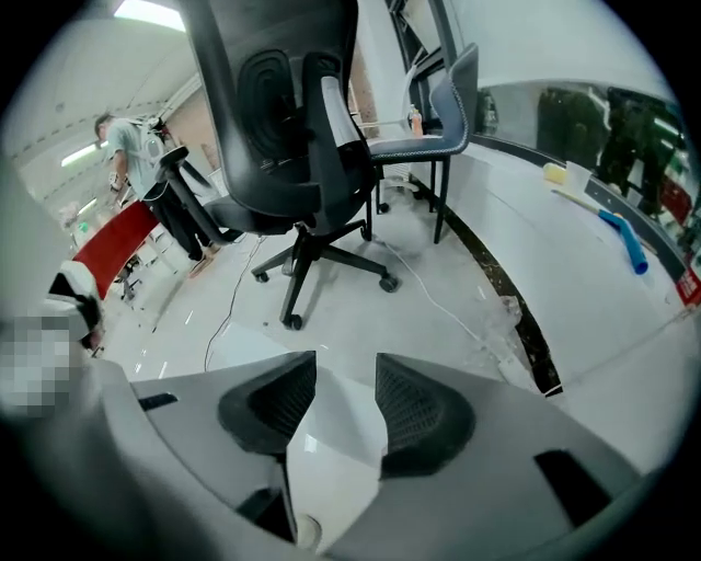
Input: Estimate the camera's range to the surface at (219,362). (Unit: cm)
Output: 54.8 centimetres
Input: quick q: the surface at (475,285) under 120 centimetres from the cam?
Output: Yes
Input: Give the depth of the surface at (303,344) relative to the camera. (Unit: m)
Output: 0.543 metres
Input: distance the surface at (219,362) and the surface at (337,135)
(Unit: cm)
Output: 88.1 centimetres
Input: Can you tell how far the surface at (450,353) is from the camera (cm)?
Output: 40.7 centimetres
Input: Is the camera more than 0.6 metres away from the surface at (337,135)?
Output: No
